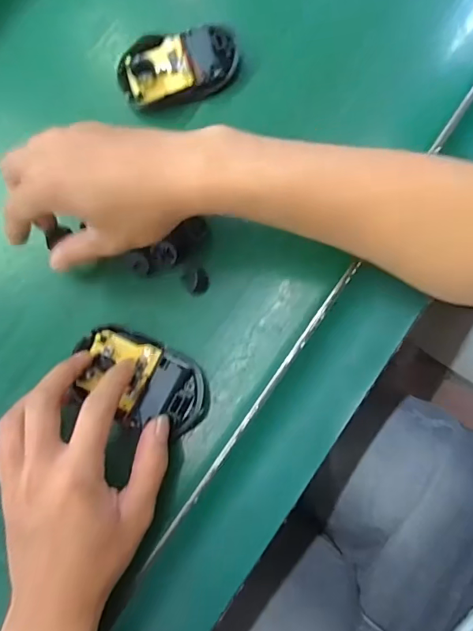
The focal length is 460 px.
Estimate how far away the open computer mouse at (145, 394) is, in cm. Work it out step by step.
Opposite edges: (75, 348), (204, 419)
Physical size ≈ 10.0 cm
Size in the image = √((204 - 75)² + (419 - 348)²) = 147 px
Distance = focal length × physical size / size in the image = 460 × 10.0 / 147 = 31.3 cm
